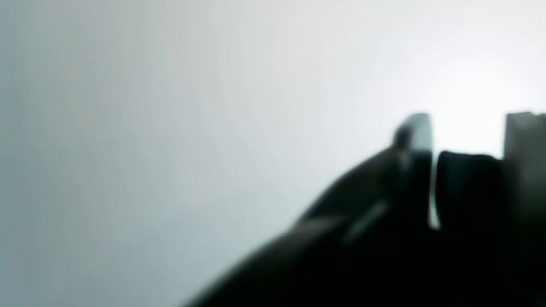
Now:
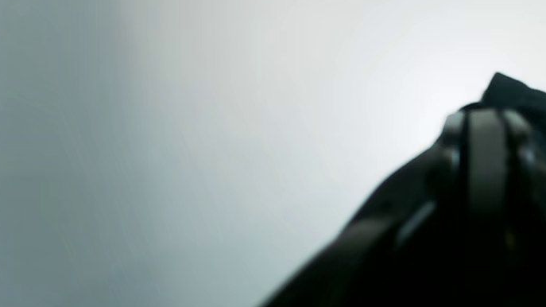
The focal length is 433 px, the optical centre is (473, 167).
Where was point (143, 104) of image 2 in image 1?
[43, 221]
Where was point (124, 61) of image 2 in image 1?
[21, 157]
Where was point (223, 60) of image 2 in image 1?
[156, 150]
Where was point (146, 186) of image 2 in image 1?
out of view
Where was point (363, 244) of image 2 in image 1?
on the gripper
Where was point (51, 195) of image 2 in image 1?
out of view
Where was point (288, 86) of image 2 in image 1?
[243, 184]
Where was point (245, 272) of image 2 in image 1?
out of view
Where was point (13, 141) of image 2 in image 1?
out of view
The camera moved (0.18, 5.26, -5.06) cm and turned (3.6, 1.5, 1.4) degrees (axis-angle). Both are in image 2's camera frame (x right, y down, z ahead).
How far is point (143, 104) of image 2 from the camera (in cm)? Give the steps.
Match in image 1: (43, 221)
Lens distortion: too large to triangulate
Estimated depth ≈ 17.3 cm
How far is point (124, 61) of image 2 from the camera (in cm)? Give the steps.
Match in image 1: (21, 157)
Lens distortion: too large to triangulate
Estimated depth ≈ 17.8 cm
